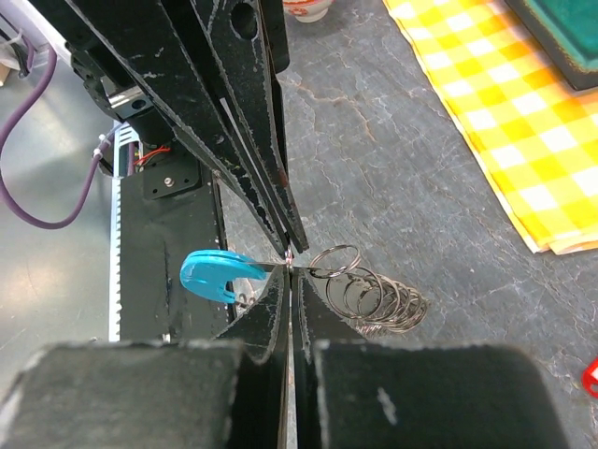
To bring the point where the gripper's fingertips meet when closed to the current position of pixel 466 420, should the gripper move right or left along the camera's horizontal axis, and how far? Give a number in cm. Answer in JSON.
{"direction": "right", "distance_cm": 1.6}

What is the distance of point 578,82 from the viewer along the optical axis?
34.9 cm

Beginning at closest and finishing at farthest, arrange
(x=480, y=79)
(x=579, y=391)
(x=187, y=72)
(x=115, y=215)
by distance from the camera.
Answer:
(x=187, y=72) → (x=579, y=391) → (x=480, y=79) → (x=115, y=215)

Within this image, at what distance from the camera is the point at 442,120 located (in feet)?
1.287

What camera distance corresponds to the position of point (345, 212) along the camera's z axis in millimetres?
370

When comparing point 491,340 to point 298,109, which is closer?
point 491,340

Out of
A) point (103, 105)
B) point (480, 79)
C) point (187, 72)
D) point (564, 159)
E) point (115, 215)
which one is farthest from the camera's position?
point (115, 215)

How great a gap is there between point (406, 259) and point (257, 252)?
146 millimetres

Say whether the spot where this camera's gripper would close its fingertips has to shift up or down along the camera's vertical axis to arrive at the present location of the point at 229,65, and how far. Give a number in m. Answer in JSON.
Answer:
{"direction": "up", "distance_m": 0.066}

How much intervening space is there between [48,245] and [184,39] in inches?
17.26

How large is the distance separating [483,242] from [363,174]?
0.435 ft

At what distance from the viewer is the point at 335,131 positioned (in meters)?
0.417

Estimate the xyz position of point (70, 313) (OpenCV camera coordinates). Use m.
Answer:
(-0.243, 0.095, 0.388)

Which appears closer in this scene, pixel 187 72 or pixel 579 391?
pixel 187 72

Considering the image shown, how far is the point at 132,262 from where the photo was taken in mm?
396

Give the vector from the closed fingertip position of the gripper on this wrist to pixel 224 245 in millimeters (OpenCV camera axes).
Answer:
(-75, 0, 237)

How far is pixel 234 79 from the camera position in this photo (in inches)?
4.18

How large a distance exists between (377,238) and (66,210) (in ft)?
1.258

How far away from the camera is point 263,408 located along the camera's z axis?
0.053m

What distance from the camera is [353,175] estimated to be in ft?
1.270

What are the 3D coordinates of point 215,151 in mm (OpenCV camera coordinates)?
(-26, -23, 114)

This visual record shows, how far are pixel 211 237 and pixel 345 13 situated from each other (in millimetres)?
362

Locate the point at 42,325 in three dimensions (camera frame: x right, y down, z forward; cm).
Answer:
(-27.5, 10.7, 39.0)

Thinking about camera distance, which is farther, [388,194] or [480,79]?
[480,79]

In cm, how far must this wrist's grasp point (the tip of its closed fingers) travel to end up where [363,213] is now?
22.8

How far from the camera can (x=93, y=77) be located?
13.10 inches

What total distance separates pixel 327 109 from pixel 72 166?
0.348 metres
